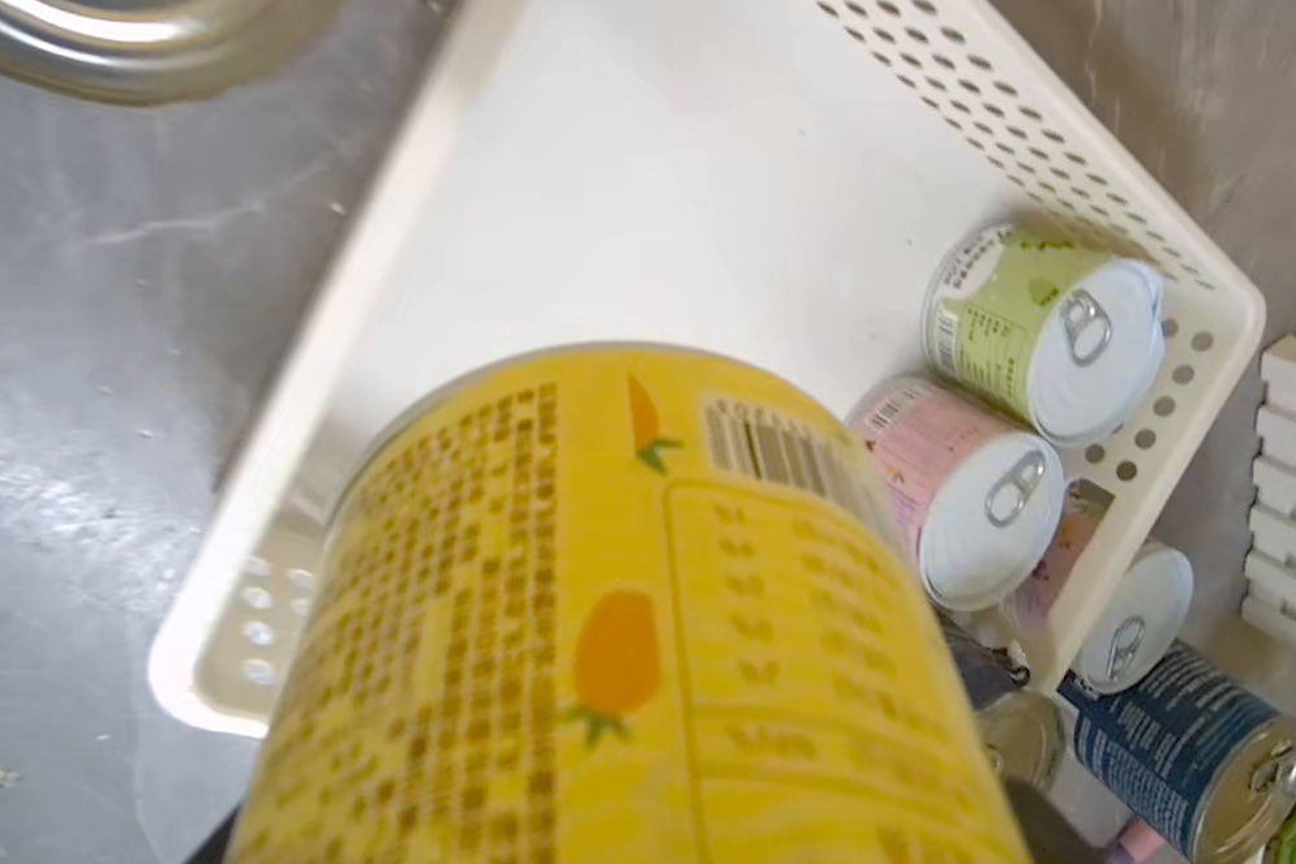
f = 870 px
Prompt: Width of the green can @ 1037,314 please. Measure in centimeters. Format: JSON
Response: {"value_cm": 6.7}

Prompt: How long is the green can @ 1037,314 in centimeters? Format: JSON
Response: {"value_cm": 9.9}

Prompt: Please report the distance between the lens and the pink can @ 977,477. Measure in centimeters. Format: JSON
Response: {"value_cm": 34.6}

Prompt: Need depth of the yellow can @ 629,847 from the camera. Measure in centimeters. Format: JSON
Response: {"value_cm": 5.3}

